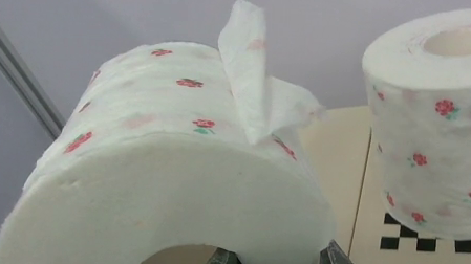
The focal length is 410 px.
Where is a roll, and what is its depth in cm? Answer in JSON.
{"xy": [462, 81], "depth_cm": 20.5}
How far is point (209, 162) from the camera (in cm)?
10.8
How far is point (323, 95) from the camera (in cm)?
52.5
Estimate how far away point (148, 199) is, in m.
0.11
